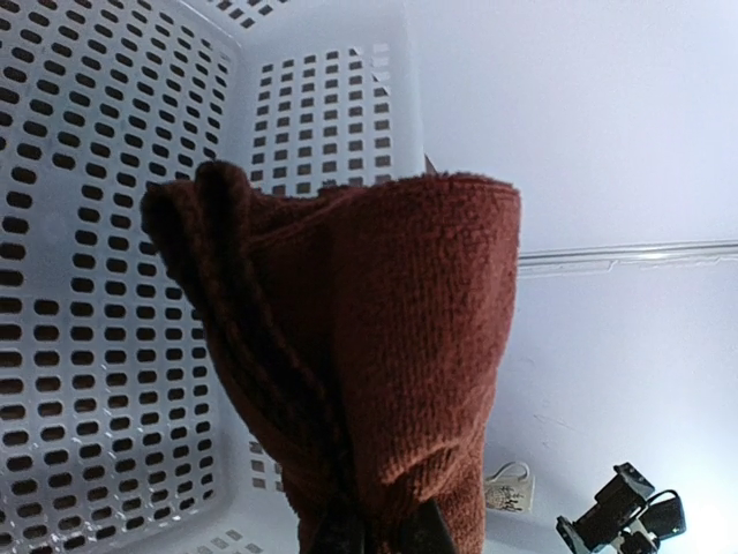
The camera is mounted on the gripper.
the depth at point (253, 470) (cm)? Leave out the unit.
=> 19.0
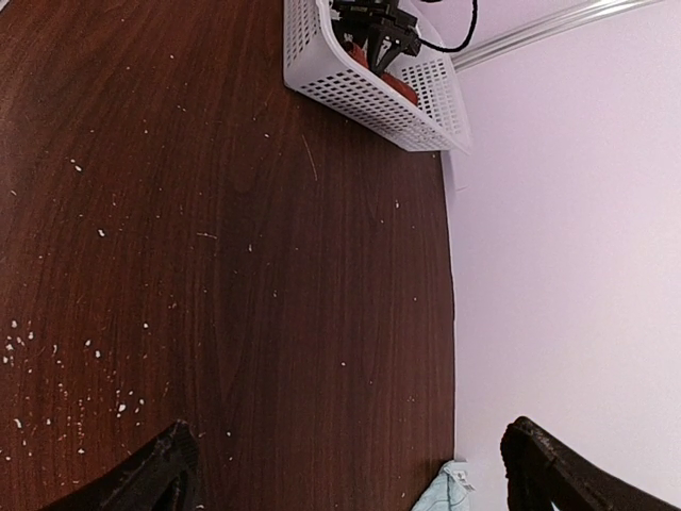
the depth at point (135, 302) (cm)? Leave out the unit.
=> 22.4
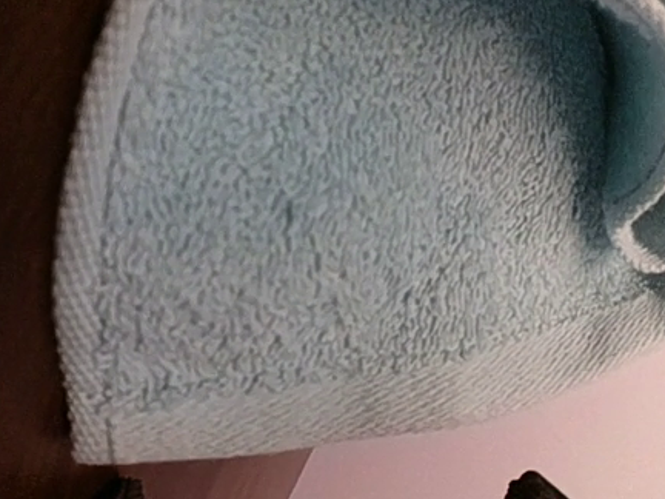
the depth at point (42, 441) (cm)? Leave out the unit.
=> 6.2
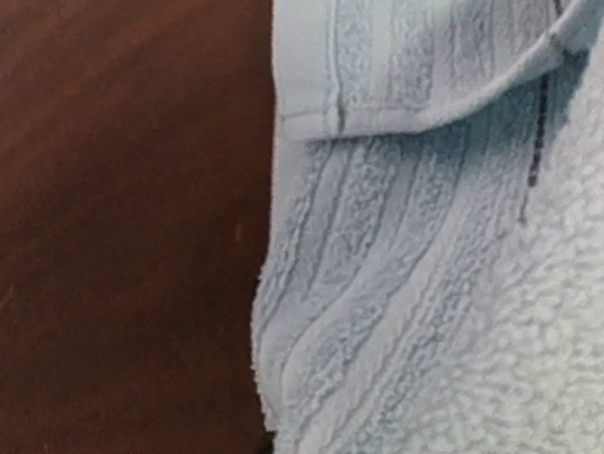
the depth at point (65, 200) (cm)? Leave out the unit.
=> 15.7
